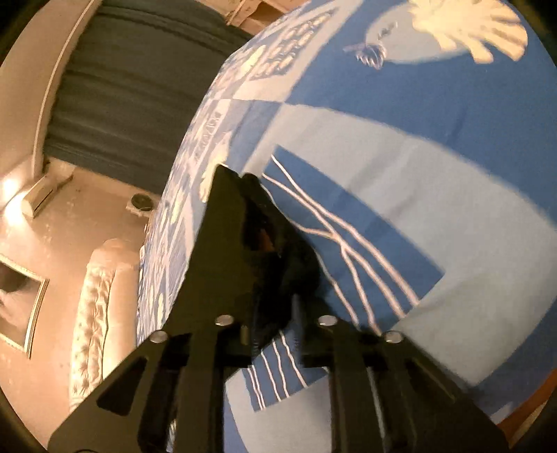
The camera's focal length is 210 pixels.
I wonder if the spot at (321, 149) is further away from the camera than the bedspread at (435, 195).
yes
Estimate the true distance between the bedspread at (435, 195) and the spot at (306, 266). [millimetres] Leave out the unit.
70
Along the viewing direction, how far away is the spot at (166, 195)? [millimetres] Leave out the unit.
1067
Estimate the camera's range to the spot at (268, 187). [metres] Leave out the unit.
0.171
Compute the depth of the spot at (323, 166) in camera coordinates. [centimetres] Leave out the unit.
12.4
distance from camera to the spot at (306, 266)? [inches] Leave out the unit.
4.2
